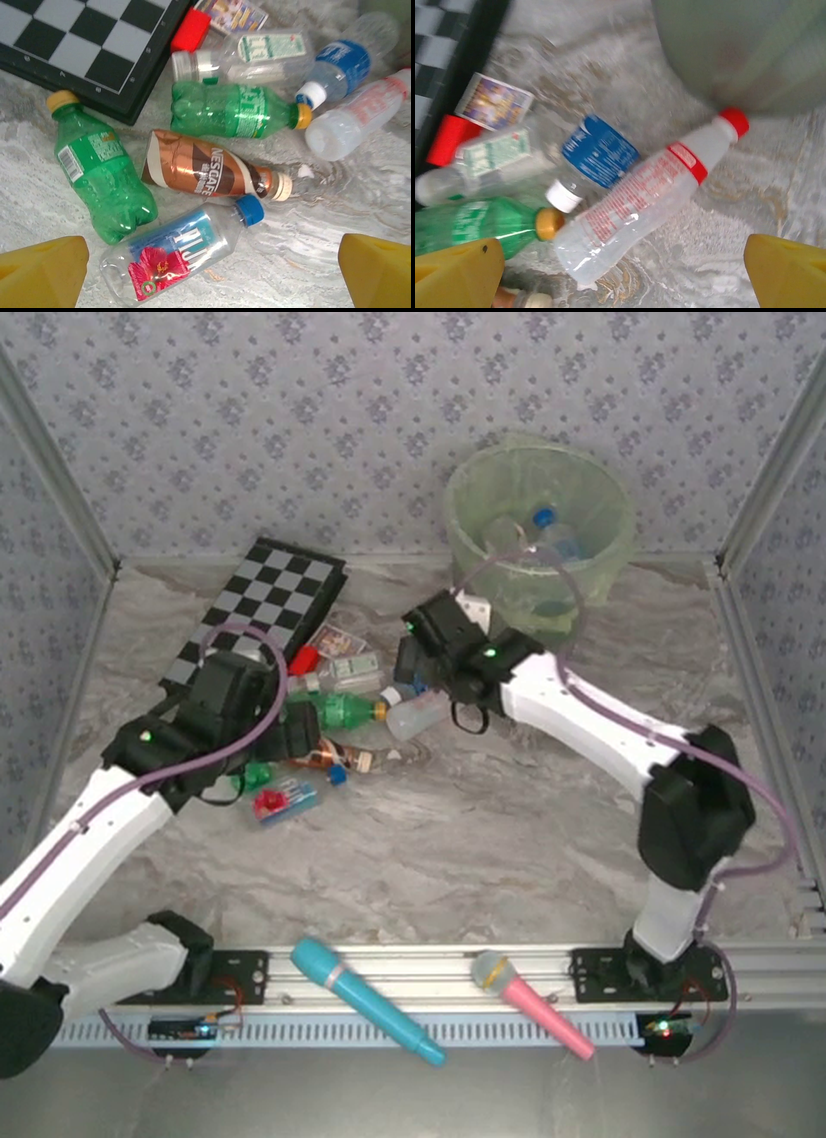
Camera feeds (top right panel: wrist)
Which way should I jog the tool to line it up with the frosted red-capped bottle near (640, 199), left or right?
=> The answer is right.
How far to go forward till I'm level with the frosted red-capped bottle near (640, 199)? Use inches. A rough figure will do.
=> The frosted red-capped bottle near (640, 199): 4 in.
